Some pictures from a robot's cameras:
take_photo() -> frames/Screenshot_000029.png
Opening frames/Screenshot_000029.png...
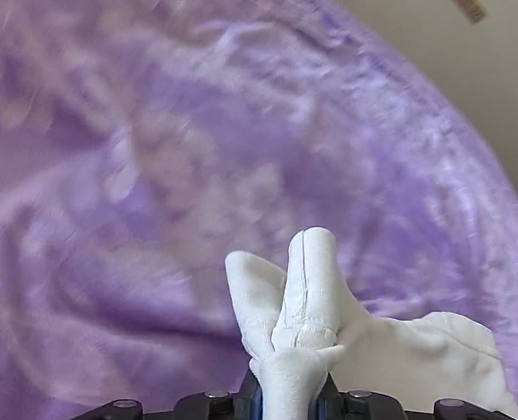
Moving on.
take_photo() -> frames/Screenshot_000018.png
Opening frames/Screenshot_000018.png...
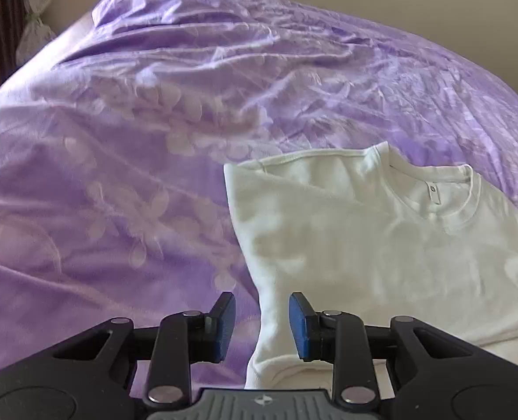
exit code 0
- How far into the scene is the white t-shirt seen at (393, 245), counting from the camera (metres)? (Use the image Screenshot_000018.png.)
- About 0.320 metres from the camera.
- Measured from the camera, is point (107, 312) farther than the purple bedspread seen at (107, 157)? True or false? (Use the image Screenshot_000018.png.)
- false
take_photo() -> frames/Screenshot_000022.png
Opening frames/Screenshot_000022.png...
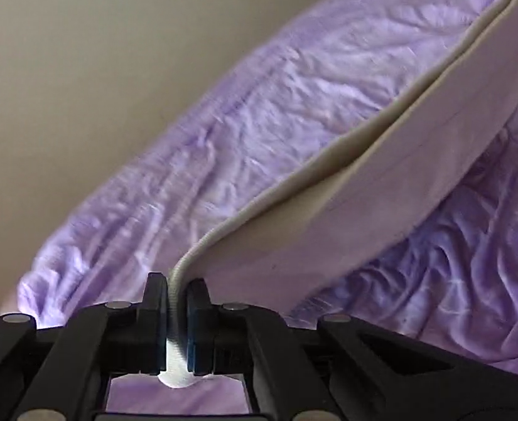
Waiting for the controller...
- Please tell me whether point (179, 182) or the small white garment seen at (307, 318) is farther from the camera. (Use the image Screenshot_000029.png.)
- Point (179, 182) is farther.
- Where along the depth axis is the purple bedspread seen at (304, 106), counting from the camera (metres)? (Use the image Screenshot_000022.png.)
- Somewhere near 0.997 metres.
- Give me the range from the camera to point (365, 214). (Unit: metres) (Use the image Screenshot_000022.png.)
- It's roughly 0.163 metres from the lens.
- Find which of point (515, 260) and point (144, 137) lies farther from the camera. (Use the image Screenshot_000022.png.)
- Point (144, 137) is further.
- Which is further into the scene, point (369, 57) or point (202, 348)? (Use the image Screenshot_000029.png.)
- Farther: point (369, 57)
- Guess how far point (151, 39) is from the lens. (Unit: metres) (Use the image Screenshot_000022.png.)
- Somewhere near 1.977 metres.
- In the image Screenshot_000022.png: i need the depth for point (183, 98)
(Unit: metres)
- 2.087 metres.
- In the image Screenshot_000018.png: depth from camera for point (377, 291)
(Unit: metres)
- The depth is 0.278 metres.
